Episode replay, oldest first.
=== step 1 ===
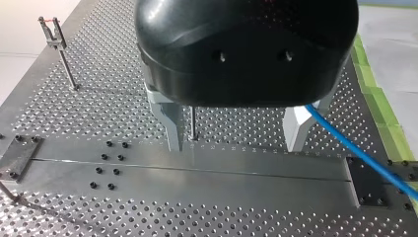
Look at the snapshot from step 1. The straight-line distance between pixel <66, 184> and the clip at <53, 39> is 282 mm.
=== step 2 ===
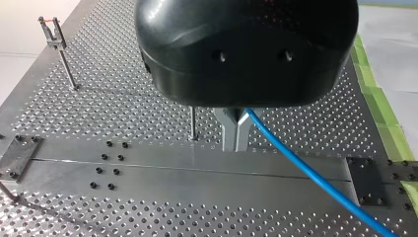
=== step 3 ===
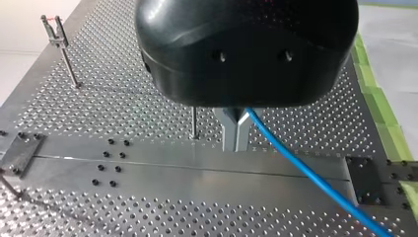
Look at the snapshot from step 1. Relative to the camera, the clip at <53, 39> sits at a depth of 586 mm.
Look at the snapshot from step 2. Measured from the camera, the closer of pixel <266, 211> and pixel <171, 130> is pixel <266, 211>.
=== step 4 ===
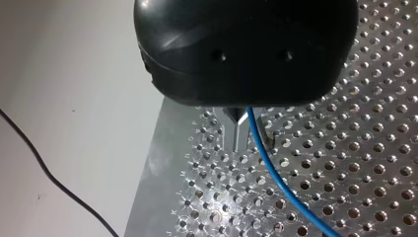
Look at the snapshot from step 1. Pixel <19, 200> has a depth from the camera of 492 mm.
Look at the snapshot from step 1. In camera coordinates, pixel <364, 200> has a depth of 503 mm.
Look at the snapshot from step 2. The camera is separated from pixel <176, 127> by 611 mm.
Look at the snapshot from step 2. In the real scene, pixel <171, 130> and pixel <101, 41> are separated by 374 mm, point to point.
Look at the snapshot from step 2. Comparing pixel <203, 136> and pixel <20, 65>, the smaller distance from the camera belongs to pixel <203, 136>.
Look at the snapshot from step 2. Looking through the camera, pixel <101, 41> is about 807 mm away.
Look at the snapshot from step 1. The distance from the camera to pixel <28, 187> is 509 mm.
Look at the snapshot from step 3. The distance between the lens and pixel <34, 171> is 533 mm.
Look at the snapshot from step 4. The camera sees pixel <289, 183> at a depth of 280 mm.
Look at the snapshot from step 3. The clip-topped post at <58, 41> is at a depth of 592 mm.
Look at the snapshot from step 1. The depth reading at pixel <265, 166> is 551 mm.
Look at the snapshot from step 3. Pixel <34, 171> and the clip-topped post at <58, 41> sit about 253 mm from each other.
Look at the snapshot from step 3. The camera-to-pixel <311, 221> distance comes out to 486 mm.
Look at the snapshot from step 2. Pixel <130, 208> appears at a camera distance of 489 mm.
